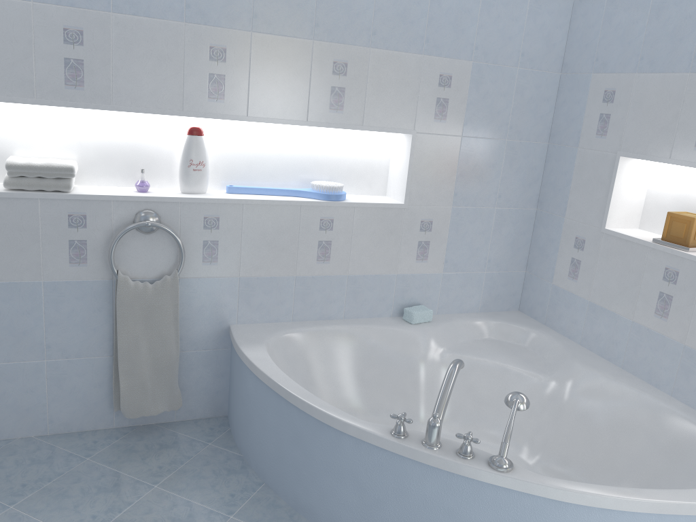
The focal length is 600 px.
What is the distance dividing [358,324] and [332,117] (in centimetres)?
94

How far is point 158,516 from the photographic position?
6.83 ft

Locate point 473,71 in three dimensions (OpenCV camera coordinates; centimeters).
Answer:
(57, -86, 274)

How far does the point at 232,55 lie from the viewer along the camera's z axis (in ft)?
7.68

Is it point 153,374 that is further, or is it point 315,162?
point 315,162

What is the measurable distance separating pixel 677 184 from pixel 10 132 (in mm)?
2700

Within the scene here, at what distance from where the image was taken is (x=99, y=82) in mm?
2200

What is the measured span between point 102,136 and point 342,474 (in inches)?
63.4

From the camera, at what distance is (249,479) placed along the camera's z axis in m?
2.33

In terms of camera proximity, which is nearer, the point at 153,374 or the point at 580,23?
the point at 153,374

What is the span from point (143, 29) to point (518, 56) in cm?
166

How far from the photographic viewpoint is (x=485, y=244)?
9.93 feet

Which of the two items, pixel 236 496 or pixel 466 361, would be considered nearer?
pixel 236 496

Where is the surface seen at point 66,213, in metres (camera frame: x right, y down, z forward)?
(-1.06, -0.18, 2.28)

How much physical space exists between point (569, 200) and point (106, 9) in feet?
7.00

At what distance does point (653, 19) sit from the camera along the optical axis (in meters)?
2.42

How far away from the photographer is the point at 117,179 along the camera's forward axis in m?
2.49

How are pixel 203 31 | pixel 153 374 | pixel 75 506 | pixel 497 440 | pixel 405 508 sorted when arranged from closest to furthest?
pixel 405 508 < pixel 75 506 < pixel 203 31 < pixel 153 374 < pixel 497 440

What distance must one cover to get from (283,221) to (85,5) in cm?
108

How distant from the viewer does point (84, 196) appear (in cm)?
228

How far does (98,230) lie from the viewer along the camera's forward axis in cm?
234

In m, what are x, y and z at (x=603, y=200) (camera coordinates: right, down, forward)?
(1.13, -0.27, 2.68)

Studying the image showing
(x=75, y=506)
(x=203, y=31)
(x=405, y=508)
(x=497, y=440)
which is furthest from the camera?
(x=497, y=440)
